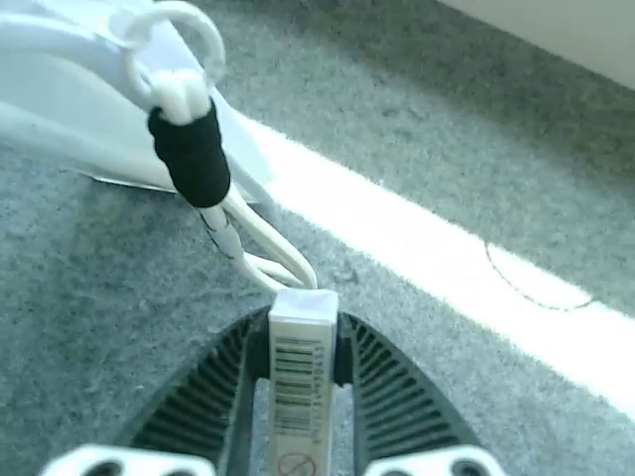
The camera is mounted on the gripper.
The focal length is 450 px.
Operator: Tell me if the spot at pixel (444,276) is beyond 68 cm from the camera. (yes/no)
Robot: No.
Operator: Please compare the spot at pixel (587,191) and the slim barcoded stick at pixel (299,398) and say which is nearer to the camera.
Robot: The slim barcoded stick at pixel (299,398).
